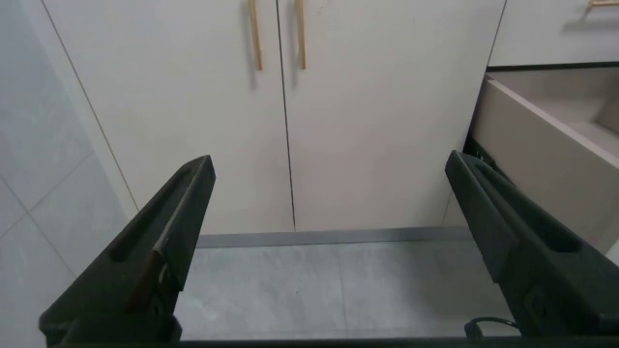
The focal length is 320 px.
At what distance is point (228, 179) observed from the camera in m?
0.786

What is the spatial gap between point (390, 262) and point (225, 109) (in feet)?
2.153

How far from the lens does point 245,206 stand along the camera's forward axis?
0.843 m

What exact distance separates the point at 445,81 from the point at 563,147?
0.252m

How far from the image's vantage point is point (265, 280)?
0.927 meters

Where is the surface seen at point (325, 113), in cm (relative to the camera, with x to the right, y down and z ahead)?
(3.0, -14.0, 68.4)

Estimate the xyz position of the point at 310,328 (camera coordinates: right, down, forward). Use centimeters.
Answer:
(-0.2, 39.8, 82.4)

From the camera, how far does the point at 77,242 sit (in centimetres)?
66.9

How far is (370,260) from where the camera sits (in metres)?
0.970

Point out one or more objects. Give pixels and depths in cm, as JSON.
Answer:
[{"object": "cabinet doors", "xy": [388, 115], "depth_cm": 69.1}]

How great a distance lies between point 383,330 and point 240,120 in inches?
25.24

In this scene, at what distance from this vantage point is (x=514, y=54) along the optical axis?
0.617m

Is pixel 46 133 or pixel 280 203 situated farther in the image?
pixel 280 203

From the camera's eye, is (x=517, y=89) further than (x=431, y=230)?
No

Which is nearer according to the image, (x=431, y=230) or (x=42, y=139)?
(x=42, y=139)

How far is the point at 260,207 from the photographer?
84.7 cm

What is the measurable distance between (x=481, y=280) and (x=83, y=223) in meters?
1.044

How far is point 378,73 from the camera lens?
2.081ft
